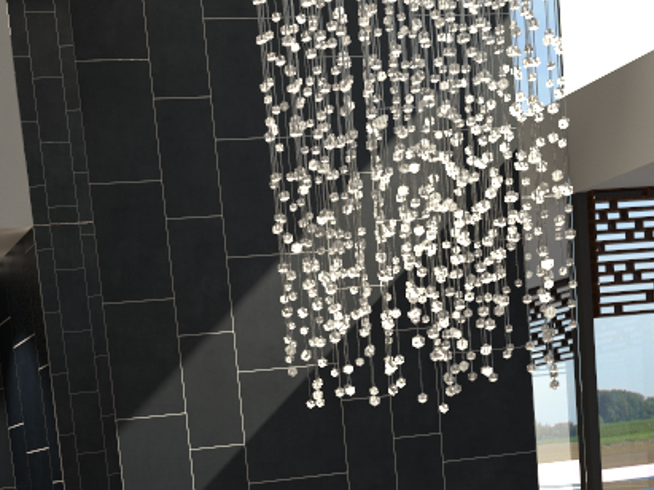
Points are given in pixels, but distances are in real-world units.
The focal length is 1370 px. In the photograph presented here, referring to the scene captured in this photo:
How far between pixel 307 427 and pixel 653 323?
6.96ft

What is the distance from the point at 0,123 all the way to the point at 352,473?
2.43 m

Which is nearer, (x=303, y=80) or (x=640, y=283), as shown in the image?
(x=303, y=80)

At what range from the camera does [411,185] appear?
25.1 ft

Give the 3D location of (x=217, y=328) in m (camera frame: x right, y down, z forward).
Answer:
(-0.54, 0.39, 7.10)

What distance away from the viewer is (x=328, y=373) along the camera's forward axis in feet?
23.9

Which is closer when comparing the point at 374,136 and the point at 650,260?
the point at 374,136

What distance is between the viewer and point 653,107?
24.2 ft

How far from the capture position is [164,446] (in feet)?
22.6

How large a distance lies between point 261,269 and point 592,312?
6.18 ft

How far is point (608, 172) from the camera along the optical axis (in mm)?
7696

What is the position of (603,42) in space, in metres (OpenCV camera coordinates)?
(1.44, -0.98, 8.22)

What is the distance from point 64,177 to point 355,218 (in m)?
1.76

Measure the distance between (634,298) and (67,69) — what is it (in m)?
3.28

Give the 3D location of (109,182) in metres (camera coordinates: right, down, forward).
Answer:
(-1.05, -0.30, 7.01)

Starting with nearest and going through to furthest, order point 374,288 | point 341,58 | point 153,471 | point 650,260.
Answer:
point 341,58, point 153,471, point 374,288, point 650,260

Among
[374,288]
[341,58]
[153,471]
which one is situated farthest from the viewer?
[374,288]

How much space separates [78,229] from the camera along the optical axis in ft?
22.7

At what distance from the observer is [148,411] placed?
6.88 metres

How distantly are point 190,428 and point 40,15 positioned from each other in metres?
2.03

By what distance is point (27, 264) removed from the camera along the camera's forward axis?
6996 mm

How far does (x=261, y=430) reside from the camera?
23.3ft

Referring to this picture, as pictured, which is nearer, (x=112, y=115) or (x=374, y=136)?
(x=374, y=136)
